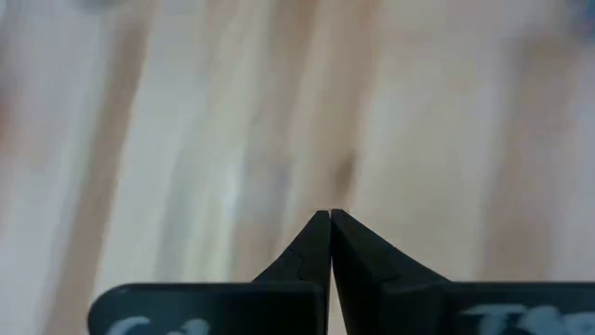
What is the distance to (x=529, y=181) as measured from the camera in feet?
0.66

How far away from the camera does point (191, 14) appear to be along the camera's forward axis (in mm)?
238

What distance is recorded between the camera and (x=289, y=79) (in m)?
0.23

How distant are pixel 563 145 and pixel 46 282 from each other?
0.40 meters

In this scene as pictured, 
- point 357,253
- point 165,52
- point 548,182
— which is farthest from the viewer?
point 165,52

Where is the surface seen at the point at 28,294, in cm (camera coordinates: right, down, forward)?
(-22.3, 10.1, 24.4)

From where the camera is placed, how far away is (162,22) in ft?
0.78

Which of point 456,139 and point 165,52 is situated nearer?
point 456,139

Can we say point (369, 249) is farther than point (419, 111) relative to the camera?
No

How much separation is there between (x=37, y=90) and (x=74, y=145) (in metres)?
0.06

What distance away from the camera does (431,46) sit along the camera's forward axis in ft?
0.70

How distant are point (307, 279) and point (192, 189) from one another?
0.19m

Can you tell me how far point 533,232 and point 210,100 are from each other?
0.25 metres

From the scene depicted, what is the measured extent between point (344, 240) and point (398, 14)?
0.20 m

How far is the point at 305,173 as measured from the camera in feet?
0.73

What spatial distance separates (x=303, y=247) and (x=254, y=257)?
0.16m

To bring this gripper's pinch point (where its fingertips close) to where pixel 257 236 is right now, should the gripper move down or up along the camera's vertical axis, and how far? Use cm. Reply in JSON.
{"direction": "down", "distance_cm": 3.0}

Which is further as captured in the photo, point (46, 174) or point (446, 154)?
point (46, 174)

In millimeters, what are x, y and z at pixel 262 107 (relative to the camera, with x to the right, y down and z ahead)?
(-29, -48, 229)

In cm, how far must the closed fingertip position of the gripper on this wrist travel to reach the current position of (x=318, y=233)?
2.6

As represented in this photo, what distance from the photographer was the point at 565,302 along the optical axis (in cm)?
3.5

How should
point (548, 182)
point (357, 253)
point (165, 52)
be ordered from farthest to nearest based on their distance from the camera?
1. point (165, 52)
2. point (548, 182)
3. point (357, 253)

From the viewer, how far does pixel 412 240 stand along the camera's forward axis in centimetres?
20.9

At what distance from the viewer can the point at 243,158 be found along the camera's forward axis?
0.750ft

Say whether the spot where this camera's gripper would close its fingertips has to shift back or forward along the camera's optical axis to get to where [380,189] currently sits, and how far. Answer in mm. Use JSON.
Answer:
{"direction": "forward", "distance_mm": 104}

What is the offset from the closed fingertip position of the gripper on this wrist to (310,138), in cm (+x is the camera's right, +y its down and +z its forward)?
(-0.3, -4.3, 11.4)

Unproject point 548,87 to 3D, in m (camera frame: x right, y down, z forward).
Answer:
(0.169, -0.056, 0.202)
